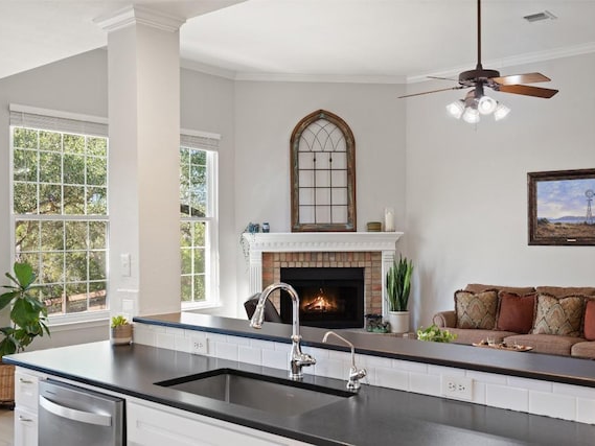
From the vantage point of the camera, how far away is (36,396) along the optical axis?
2.92 meters

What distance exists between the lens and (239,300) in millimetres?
7483

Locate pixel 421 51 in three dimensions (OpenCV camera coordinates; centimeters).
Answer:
(129, -178, 670)

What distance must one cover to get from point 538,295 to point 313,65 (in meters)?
3.42

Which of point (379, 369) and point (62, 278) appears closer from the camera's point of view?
point (379, 369)

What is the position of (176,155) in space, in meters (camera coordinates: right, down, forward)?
(-0.70, -0.39, 3.72)

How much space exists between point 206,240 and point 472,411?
215 inches

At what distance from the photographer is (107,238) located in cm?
631

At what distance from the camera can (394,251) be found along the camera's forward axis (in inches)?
298

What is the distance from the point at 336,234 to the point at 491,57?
2576 mm

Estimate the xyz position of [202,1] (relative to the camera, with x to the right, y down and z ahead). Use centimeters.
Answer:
(-51, -118, 345)

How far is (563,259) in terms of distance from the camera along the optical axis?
260 inches

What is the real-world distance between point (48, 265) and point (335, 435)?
4684 millimetres

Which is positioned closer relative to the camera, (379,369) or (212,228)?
(379,369)

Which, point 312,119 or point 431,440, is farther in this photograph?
point 312,119

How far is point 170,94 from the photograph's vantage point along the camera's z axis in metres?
3.69

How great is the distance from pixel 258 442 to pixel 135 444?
0.67 meters

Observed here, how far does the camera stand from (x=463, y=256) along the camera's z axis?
731cm

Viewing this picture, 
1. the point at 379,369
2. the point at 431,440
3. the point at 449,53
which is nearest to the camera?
the point at 431,440

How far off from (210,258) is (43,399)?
4.50 metres

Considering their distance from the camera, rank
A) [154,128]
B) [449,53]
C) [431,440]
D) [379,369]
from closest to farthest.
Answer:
[431,440] < [379,369] < [154,128] < [449,53]

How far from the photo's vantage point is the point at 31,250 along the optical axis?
5732 mm

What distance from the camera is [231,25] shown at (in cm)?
576
